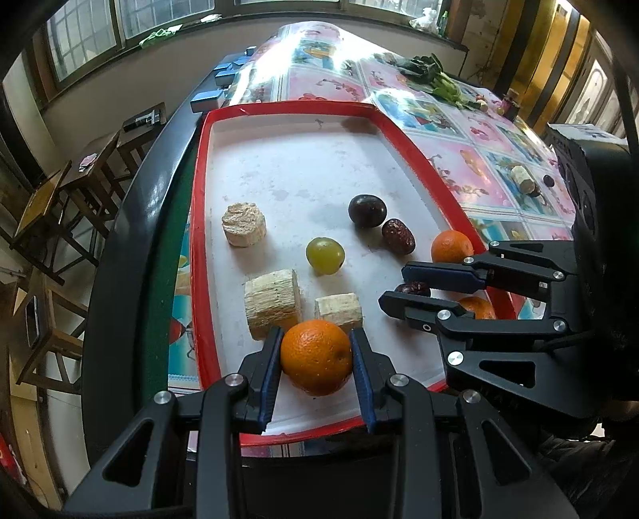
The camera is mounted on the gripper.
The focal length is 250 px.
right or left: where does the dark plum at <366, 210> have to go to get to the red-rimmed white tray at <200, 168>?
left

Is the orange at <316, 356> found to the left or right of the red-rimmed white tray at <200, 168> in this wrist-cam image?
right

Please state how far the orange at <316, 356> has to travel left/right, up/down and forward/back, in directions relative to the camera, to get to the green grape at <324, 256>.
0.5 cm to the right, 4.4 cm up and 5.9 cm forward

